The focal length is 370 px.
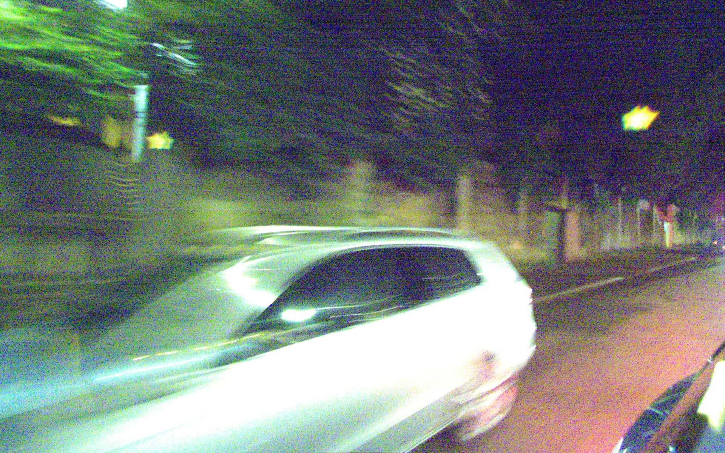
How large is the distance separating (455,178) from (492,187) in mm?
2081

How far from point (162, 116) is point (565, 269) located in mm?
12070

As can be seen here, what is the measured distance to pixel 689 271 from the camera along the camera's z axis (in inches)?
513

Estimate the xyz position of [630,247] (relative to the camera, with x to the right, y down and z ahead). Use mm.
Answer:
(14128, 1269, 19432)

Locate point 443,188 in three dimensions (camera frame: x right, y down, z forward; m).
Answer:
(2.13, -0.79, 9.27)

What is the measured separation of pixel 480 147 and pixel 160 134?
7580mm

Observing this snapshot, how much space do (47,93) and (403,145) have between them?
5.65m

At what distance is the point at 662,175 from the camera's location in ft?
62.0

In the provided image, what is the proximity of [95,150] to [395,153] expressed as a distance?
19.8 feet

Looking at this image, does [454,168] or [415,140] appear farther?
[454,168]

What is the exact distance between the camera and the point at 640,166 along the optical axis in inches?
653

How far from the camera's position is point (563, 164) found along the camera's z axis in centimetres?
1604

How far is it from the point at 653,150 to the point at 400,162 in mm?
14134

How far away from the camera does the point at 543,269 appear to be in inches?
467

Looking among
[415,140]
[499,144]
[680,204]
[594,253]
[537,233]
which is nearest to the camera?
[415,140]

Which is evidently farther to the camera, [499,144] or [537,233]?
[537,233]

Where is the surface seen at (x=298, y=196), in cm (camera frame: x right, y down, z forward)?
(-103, -42, 652)

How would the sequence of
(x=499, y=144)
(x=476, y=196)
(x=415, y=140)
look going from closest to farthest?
1. (x=415, y=140)
2. (x=476, y=196)
3. (x=499, y=144)

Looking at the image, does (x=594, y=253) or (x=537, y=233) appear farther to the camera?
(x=594, y=253)

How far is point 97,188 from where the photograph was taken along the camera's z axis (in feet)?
25.0

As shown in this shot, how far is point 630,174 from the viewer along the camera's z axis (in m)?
18.4

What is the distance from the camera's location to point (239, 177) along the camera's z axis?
19.5 ft

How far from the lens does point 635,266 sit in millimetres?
13871
